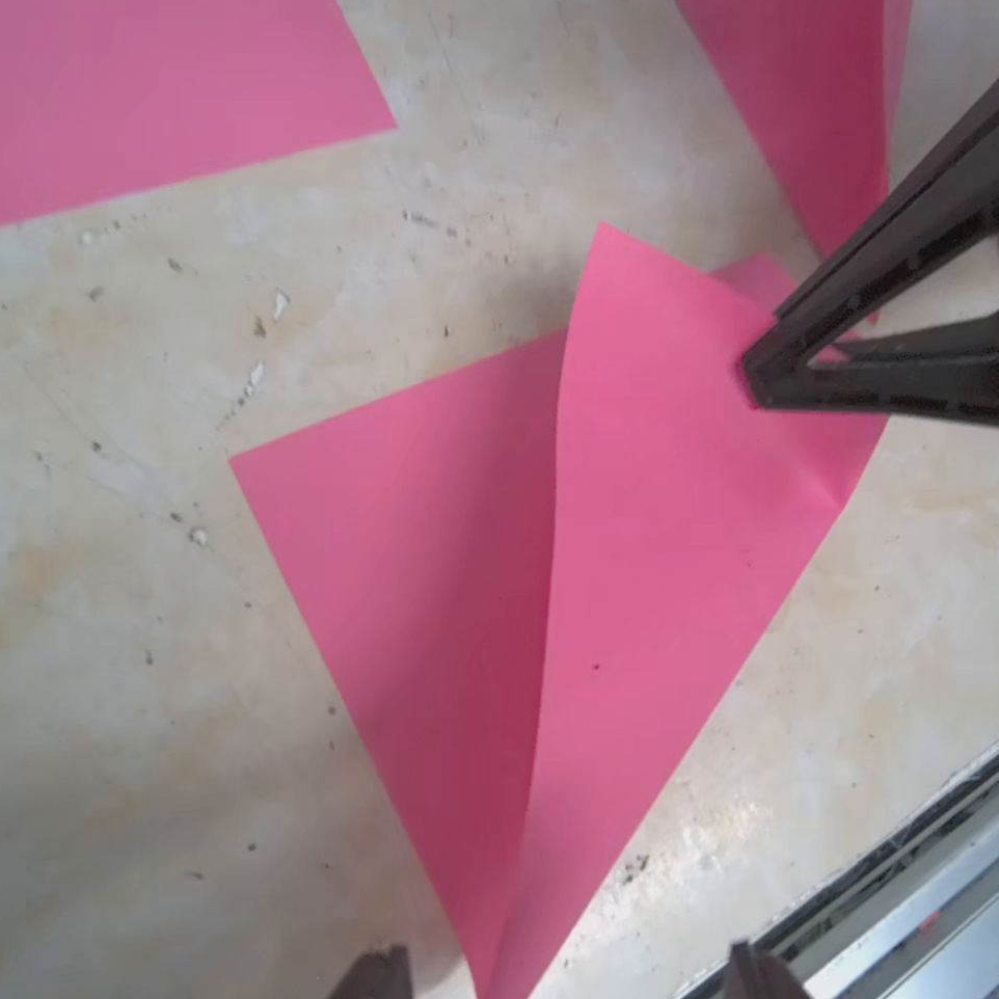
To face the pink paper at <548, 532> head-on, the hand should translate 0.3 cm to the right and 0.6 cm up.
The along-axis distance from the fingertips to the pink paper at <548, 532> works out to 12.0 cm.
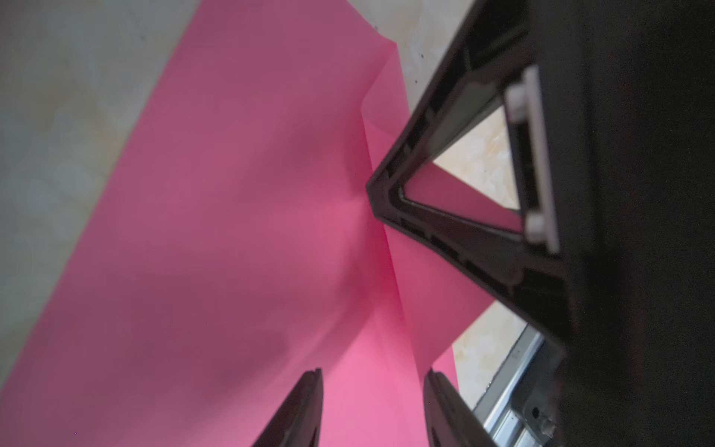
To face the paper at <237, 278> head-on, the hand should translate 5.0 cm to the left and 2.9 cm up.
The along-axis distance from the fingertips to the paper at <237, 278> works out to 1.8 cm.
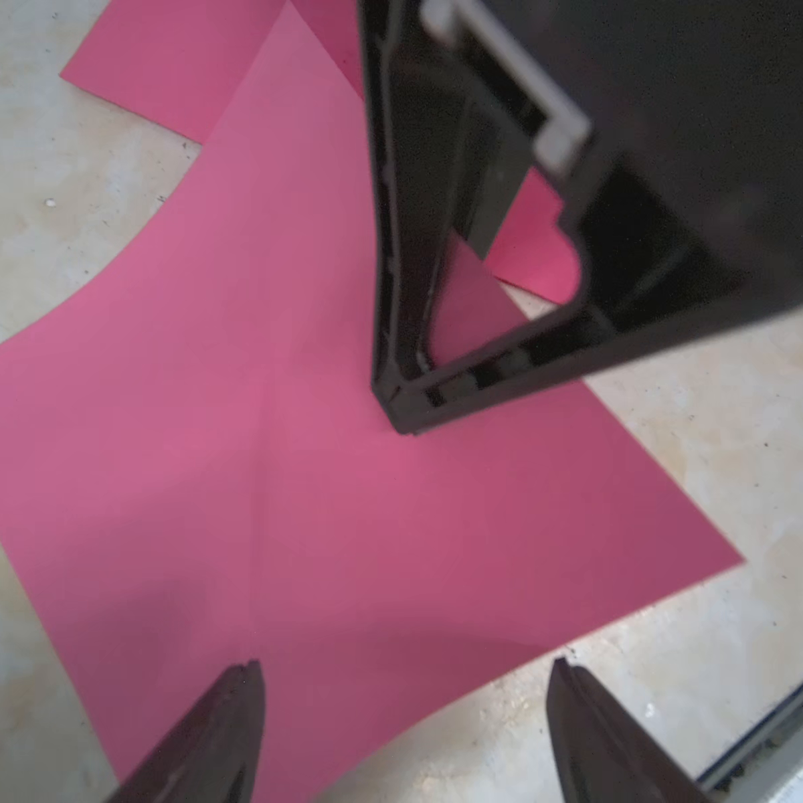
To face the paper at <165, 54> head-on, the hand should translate 9.6 cm to the left and 13.1 cm up.
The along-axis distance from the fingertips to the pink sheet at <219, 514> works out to 6.0 cm.
